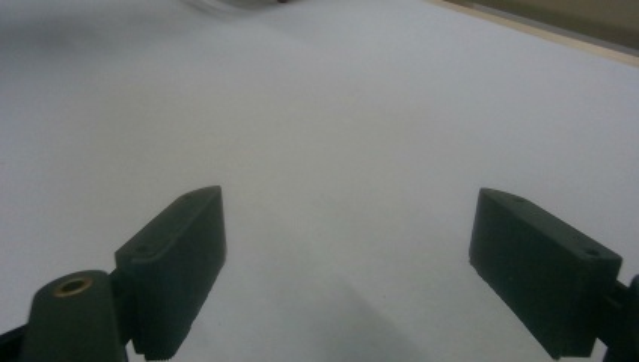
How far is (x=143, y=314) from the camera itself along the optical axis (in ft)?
0.199

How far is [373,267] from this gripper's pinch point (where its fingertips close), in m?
0.058

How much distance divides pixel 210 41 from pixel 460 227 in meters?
0.271

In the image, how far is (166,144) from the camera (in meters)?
0.207

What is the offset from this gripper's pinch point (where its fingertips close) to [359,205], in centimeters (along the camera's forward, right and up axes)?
(6.9, 1.3, -0.7)

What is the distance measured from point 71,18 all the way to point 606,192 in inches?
18.77

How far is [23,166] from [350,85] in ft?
0.731

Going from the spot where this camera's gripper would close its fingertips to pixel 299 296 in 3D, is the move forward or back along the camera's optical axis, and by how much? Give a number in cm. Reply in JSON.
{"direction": "forward", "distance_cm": 3.2}

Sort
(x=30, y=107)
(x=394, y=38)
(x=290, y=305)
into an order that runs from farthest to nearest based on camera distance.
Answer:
(x=394, y=38), (x=30, y=107), (x=290, y=305)

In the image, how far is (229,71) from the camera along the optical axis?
27.2 cm

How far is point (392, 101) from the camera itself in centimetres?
25.2

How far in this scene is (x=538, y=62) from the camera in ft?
1.026

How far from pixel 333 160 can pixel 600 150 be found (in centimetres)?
18.7

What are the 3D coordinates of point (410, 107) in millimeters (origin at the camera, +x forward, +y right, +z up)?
(248, 70, 55)

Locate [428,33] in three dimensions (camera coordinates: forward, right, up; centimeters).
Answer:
(34.5, 11.6, 15.5)

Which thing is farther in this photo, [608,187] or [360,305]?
[608,187]

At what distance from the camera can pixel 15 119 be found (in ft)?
0.711

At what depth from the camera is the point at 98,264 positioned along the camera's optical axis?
0.489 feet

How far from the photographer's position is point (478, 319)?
5.55 inches

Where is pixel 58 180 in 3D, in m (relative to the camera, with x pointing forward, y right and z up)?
(0.183, -0.147, 0.000)

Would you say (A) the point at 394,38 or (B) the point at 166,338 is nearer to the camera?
(B) the point at 166,338

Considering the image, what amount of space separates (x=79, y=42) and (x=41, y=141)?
14.3 cm

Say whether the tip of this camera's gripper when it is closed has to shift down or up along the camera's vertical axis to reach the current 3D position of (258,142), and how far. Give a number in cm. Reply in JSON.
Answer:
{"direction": "up", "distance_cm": 3.1}

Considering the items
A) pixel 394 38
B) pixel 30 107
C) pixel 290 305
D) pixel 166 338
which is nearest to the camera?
pixel 166 338

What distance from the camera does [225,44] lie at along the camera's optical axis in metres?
0.305

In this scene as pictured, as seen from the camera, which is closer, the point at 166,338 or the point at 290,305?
the point at 166,338

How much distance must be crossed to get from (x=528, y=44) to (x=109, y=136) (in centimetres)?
39.4
